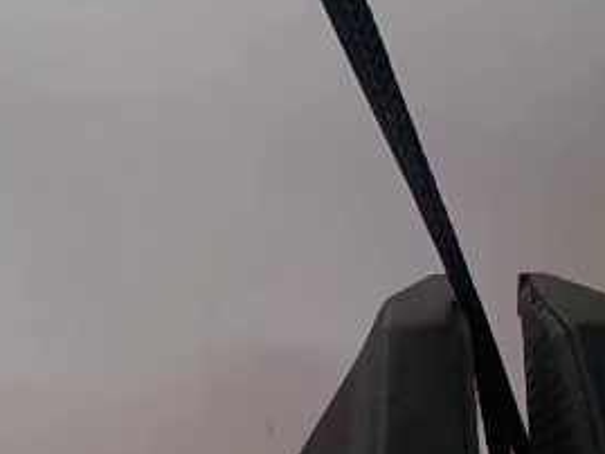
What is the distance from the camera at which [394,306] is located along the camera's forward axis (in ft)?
0.28

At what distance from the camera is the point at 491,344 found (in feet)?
0.28

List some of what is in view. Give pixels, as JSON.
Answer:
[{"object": "dark cord", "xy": [345, 3]}]

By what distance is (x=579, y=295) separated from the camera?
0.283ft

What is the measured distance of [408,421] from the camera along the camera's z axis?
2.74 inches

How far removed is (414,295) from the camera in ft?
0.29

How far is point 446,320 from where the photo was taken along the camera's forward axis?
0.08 m

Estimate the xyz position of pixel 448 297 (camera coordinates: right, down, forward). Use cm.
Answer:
(1.4, 0.7, 8.6)

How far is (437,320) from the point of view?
0.266ft

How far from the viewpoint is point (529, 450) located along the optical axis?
8.2cm
